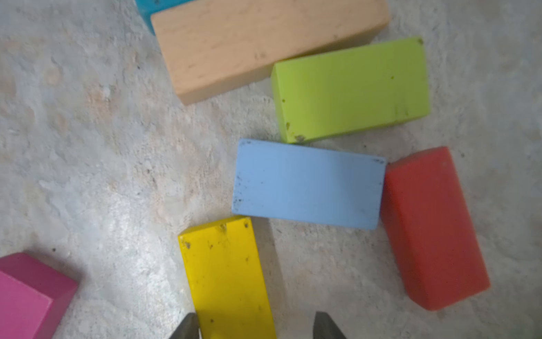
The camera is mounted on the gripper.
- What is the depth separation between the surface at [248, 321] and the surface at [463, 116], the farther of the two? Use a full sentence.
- The difference in camera distance, the surface at [463, 116] minus the surface at [248, 321], is 33mm.
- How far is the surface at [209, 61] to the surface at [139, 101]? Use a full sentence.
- In the real scene, the surface at [209, 61] and the surface at [139, 101] are separated by 38mm, point to point.
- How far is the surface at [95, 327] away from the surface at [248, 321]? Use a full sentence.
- The estimated distance from the surface at [248, 321] to the surface at [95, 327] is 73mm.
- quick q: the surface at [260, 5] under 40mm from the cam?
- No
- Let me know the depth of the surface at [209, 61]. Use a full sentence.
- From the viewpoint of this photo, the surface at [209, 61] is 92mm away.
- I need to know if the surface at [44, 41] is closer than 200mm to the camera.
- Yes
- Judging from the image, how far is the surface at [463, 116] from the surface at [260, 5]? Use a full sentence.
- The 3D distance between the surface at [463, 116] and the surface at [260, 5] comes to 108mm.
